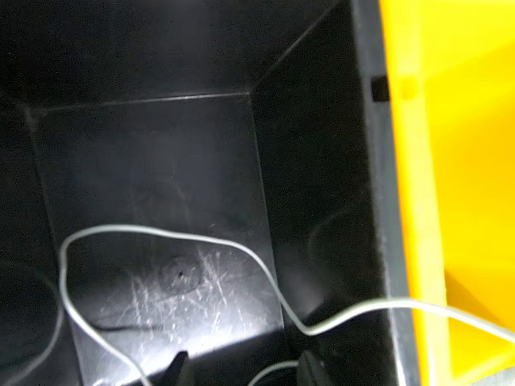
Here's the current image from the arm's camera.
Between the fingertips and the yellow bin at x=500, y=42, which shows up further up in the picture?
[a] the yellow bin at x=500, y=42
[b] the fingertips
a

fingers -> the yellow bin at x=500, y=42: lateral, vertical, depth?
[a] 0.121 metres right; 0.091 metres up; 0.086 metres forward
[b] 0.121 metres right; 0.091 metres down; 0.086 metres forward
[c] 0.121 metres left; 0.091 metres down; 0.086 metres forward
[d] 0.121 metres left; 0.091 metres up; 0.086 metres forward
a

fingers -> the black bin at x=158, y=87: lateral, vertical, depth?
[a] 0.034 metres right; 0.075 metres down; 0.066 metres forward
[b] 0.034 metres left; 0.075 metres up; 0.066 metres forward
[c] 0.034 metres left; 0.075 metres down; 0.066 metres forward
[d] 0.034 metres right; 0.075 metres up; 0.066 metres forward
b

